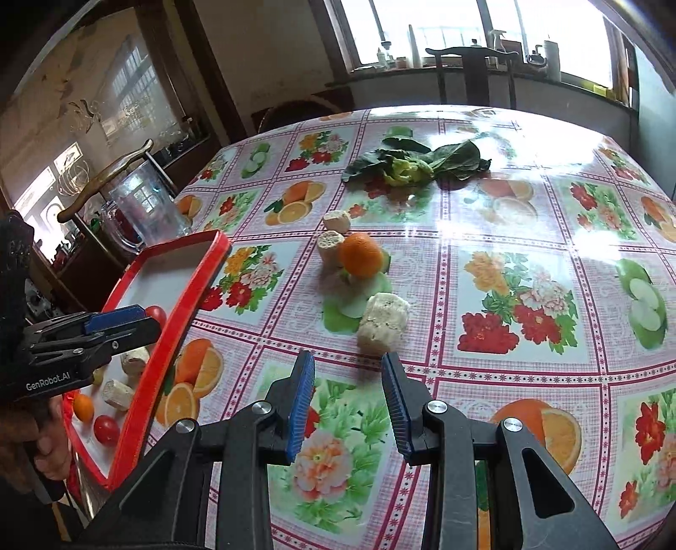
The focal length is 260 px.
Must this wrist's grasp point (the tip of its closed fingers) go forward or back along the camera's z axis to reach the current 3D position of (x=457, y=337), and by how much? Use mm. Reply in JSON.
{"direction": "forward", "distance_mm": 23}

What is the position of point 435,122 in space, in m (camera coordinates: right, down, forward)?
(0.138, -0.258, 0.319)

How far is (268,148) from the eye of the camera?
1.318ft

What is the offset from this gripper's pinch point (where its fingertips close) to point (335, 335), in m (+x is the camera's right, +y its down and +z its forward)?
(-0.007, -0.006, 0.048)

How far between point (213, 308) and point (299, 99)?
1685mm

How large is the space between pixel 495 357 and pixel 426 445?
0.318 ft

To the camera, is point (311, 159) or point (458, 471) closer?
point (458, 471)

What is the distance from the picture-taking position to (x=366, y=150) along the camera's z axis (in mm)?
329

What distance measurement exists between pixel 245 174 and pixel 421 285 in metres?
0.369

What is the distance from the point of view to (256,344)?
18.9 centimetres

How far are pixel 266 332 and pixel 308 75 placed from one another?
5.595 feet

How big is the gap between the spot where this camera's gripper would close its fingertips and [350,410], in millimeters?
35

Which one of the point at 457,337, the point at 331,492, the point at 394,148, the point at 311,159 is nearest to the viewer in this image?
the point at 331,492

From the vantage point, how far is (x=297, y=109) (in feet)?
4.555

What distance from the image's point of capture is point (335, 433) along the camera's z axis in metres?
0.133

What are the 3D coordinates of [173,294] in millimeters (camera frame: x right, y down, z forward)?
(-205, 4, 264)

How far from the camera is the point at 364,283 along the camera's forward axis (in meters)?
0.202

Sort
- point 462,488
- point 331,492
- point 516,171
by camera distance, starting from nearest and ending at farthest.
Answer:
1. point 462,488
2. point 331,492
3. point 516,171

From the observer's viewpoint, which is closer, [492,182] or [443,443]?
[443,443]

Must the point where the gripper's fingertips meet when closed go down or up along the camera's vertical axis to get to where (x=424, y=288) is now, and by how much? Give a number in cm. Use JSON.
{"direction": "up", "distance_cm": 3.9}

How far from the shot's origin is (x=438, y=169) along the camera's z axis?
0.842 ft

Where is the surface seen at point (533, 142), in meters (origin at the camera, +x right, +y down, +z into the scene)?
(0.263, -0.206, 0.245)

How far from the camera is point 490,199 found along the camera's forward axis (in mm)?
222

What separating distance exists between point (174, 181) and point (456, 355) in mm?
1510

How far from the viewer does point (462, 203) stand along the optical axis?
0.755 ft

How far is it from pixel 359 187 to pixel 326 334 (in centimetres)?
19.2

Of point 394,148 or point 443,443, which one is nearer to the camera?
point 443,443
